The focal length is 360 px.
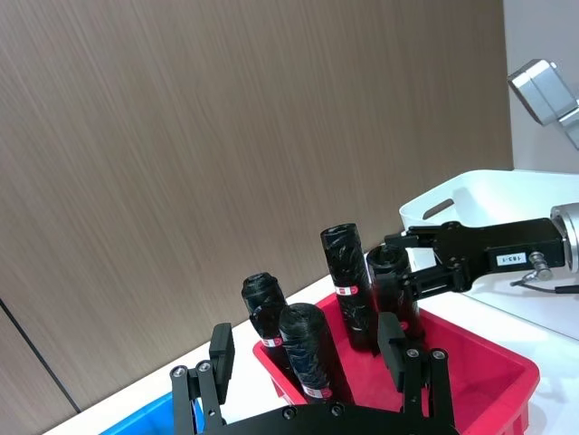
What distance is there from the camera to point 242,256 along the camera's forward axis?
1.898 feet

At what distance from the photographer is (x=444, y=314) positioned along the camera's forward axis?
48.3cm

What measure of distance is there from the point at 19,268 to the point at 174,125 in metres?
0.266

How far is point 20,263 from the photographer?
1.449 feet

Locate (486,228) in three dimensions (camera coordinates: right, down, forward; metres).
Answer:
(0.178, 0.015, 0.322)

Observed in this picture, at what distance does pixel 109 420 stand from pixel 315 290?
356 mm

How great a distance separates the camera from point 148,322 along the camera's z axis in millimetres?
526

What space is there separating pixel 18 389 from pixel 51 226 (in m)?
0.220

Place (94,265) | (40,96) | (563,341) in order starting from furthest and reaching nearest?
(94,265) > (40,96) > (563,341)

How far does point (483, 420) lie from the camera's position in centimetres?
26.4

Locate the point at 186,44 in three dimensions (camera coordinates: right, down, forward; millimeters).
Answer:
(-143, -229, 486)

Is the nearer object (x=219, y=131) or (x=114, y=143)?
(x=114, y=143)

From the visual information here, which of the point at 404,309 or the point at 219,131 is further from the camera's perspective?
the point at 219,131

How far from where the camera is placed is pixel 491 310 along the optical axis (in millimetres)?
466

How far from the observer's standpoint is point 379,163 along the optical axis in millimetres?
670

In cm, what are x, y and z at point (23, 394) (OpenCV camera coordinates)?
(-35.2, 24.1, 46.7)

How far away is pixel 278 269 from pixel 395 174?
0.295m

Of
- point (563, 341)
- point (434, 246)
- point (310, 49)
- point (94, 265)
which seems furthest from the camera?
point (310, 49)

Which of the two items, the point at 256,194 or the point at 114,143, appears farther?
the point at 256,194

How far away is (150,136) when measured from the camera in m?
0.485

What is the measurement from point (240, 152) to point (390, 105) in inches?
11.90

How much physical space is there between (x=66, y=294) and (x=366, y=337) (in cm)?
39.8

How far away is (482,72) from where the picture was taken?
29.27 inches
